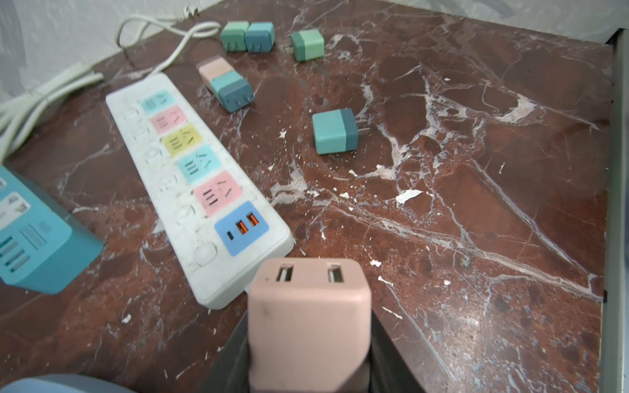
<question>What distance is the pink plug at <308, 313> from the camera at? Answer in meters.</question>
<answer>roughly 0.068 m</answer>
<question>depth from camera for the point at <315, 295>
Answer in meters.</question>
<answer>roughly 0.068 m</answer>
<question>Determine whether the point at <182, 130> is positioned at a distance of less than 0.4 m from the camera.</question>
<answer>yes</answer>
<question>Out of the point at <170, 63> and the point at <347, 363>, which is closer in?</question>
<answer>the point at <347, 363></answer>
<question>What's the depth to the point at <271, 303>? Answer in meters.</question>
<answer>roughly 0.068 m</answer>
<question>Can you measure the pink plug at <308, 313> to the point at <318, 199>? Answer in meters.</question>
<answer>roughly 0.157 m</answer>
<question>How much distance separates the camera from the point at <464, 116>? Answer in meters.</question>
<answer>roughly 0.271 m</answer>
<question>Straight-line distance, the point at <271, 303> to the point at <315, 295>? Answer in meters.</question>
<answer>roughly 0.014 m</answer>
